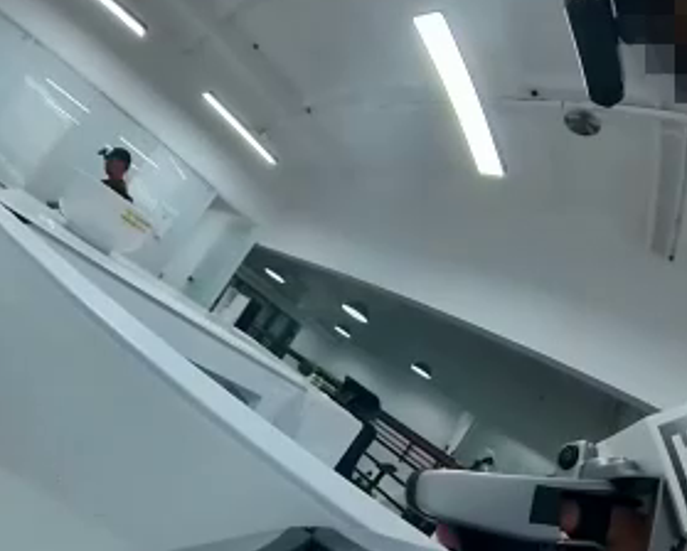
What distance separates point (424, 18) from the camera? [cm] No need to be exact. I'd estimate 188 cm.
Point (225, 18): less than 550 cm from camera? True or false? True
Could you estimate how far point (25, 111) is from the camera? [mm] It's about 3546 mm away.
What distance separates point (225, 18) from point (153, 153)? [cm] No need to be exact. My estimate is 201 cm.
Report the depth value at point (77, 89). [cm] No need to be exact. Close to 394 cm.
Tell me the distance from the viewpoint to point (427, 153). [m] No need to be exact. About 4.28 m.
